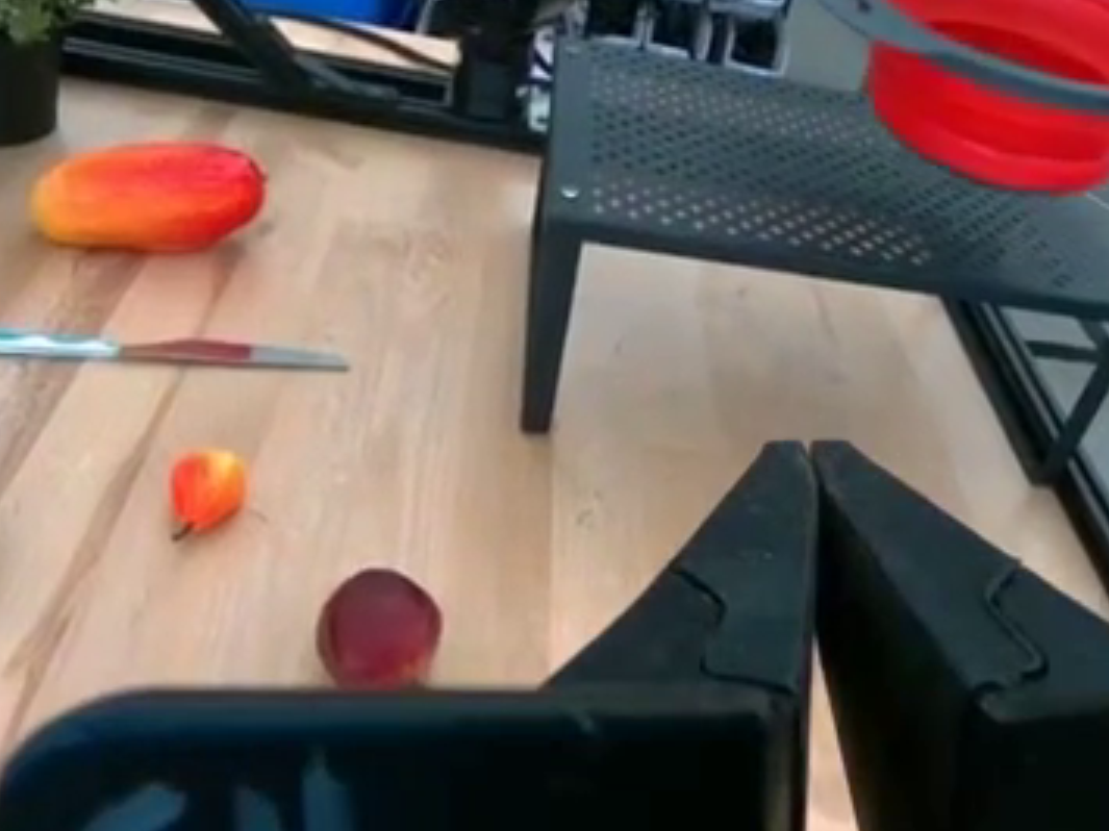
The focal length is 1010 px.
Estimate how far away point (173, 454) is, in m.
0.464
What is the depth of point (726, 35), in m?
2.359
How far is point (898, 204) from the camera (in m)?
0.549
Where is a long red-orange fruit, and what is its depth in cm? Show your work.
Position in the image: (142, 195)
Edges: (148, 145), (148, 251)
Span in the image = 251 - 145 = 106 px
Physical span ≈ 5.9 cm
Depth = focal length · physical span / span in the image = 1010 · 5.9 / 106 = 56.2 cm
